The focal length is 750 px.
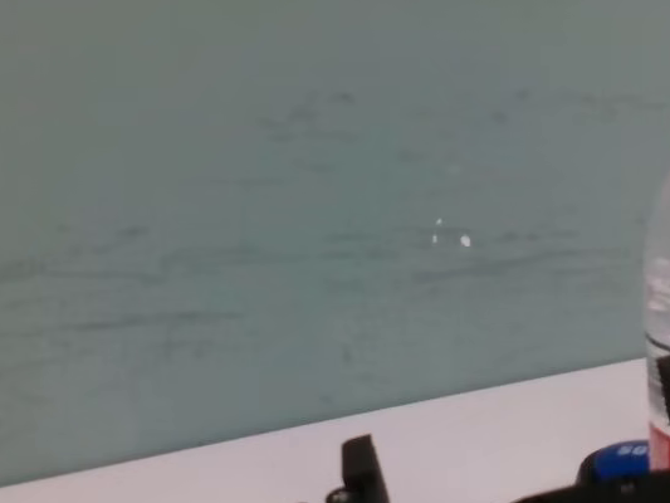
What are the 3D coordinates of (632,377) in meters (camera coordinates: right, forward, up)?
(0.241, 0.608, -0.102)

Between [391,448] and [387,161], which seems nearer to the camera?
[391,448]

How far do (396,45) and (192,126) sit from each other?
15.8 centimetres

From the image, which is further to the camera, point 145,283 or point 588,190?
point 588,190

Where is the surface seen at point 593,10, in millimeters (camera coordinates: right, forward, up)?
(200, 594, 186)

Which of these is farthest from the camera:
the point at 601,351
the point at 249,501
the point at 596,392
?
the point at 601,351

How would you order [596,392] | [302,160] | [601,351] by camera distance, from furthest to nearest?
[601,351] > [596,392] > [302,160]

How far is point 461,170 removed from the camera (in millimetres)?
584

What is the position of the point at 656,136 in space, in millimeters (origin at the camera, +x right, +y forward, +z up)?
(266, 628, 95)

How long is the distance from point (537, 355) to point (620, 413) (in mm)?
98

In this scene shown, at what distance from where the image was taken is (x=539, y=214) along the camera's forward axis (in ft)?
1.995

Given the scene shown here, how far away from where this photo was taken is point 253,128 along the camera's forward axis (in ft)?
1.752

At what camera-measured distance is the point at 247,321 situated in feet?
1.813

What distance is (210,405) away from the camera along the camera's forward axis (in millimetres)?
554

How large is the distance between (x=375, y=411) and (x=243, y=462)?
11.7 centimetres

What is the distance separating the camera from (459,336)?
0.604 m

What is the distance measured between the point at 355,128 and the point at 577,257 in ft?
0.721

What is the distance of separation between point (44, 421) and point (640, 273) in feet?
1.595

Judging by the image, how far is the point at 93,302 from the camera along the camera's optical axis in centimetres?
52.0

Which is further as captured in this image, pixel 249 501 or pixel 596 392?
pixel 596 392

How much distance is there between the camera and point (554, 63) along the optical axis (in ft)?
1.943

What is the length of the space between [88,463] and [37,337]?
9.8 cm

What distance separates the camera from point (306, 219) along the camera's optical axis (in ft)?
1.818
